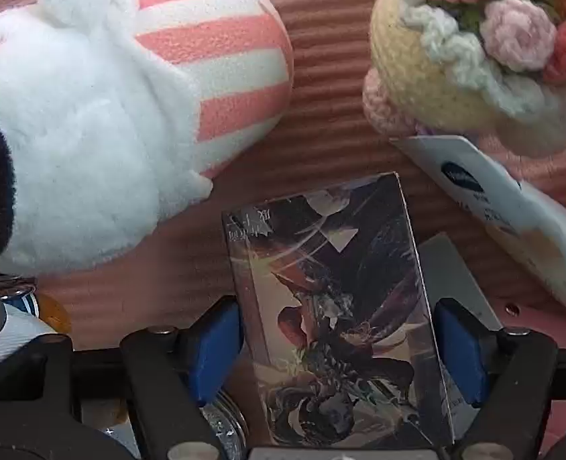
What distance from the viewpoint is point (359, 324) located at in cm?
11.9

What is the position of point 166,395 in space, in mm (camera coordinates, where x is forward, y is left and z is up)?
(80, 20, -28)

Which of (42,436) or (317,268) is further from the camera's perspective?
(317,268)

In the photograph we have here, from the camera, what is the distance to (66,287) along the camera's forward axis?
0.151 metres

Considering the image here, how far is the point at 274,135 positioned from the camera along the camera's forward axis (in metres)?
0.150

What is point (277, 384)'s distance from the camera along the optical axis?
12.4 cm

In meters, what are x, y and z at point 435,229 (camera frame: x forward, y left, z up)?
(0.167, -0.053, 0.000)

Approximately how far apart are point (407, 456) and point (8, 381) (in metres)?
0.071

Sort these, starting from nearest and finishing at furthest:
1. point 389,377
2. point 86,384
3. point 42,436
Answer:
1. point 42,436
2. point 86,384
3. point 389,377

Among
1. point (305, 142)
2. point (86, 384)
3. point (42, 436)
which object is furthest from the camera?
point (305, 142)

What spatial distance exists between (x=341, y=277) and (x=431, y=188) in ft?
0.201

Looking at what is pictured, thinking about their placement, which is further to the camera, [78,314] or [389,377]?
[78,314]

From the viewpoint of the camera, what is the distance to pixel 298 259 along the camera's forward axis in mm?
122

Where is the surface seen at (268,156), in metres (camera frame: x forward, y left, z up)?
(0.151, 0.005, 0.022)

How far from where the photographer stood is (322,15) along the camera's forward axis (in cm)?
14.2

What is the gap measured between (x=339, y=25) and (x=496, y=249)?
98mm

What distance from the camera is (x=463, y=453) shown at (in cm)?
6.3

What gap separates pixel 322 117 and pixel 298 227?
1.77 inches

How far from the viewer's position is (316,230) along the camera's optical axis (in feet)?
0.399

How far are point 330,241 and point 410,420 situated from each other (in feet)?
0.166

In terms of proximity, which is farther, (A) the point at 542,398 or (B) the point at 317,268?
(B) the point at 317,268

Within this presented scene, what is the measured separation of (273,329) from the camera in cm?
12.4

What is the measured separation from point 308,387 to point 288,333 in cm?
1.5
